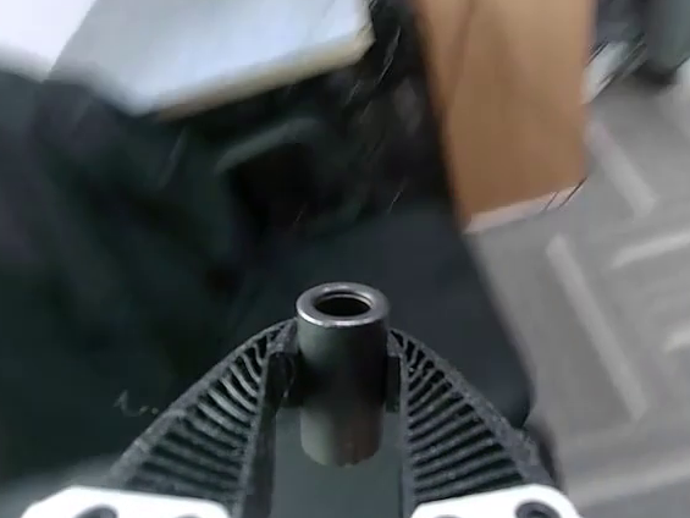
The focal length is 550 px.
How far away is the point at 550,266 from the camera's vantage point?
1.218m

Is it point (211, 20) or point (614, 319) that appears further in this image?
point (614, 319)

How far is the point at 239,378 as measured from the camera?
11.0 cm

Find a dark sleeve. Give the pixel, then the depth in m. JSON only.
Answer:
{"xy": [343, 389], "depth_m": 0.123}

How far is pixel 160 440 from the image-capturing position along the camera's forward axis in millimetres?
93

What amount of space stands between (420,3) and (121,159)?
0.526 meters

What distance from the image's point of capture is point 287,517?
33.7cm

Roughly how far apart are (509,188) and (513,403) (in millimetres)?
686

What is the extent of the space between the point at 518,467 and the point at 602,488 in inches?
38.82

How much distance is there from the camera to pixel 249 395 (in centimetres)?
10.5

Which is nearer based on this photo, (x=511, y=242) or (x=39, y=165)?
(x=39, y=165)

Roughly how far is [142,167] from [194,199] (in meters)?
0.076

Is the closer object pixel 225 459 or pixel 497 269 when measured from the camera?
pixel 225 459

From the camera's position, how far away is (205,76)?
68.2cm

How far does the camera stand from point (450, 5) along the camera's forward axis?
85.8 cm

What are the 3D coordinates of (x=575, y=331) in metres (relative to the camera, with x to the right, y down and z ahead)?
(0.461, 0.145, 1.106)

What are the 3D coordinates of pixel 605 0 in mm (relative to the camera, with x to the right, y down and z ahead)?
(621, -617, 1313)

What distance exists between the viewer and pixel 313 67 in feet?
2.199
